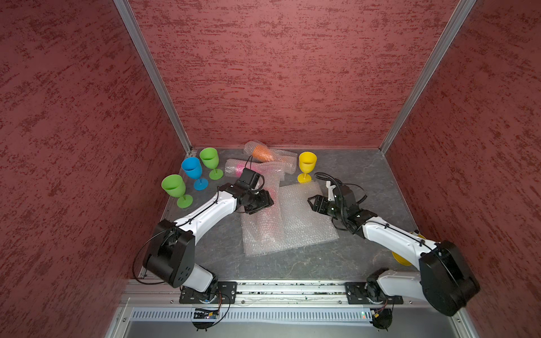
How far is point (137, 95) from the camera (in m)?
0.820
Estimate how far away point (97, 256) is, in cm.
63.7
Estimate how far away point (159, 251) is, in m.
0.444
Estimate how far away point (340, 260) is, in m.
0.836
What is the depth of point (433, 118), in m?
0.881
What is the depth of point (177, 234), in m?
0.469
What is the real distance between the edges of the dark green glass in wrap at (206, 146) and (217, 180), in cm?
19.7
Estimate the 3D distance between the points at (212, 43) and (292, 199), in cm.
75.1
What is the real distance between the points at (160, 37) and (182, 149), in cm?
58.2
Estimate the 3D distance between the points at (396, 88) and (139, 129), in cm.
115.9
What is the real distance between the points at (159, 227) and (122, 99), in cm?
56.6
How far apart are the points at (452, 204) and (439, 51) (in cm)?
60.8
